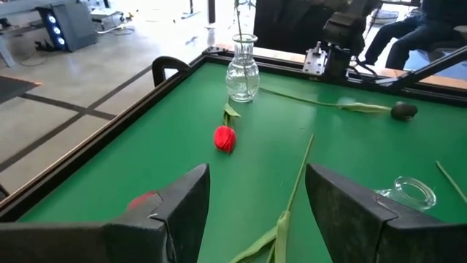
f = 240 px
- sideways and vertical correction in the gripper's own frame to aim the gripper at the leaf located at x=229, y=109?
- Left: 2.4 cm / down: 5.8 cm
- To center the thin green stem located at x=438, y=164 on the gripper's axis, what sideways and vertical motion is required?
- Right: 32.9 cm / down: 12.7 cm
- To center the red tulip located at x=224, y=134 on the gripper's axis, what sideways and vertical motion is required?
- Left: 3.0 cm / down: 8.0 cm
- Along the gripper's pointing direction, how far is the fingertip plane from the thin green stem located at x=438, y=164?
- About 25.6 cm
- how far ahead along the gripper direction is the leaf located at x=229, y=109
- About 35.2 cm
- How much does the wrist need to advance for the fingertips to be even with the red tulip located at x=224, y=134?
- About 27.5 cm
